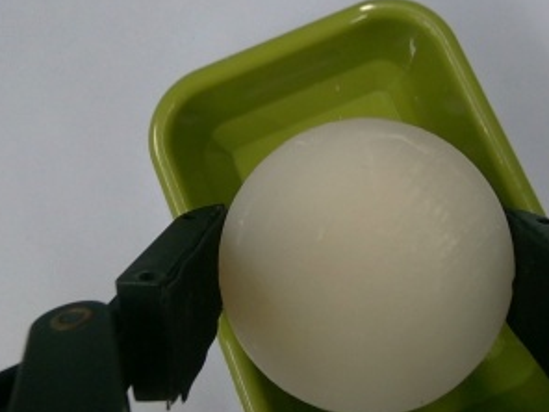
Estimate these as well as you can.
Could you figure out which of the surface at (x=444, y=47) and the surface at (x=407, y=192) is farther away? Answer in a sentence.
Of the surface at (x=444, y=47) and the surface at (x=407, y=192), the more distant from the viewpoint is the surface at (x=444, y=47).
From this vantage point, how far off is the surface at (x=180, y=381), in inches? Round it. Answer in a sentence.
From where the picture was taken, the surface at (x=180, y=381) is about 3 in away.
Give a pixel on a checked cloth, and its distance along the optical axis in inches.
The camera can't see the checked cloth from here.
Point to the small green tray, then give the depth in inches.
(x=197, y=117), 5 in
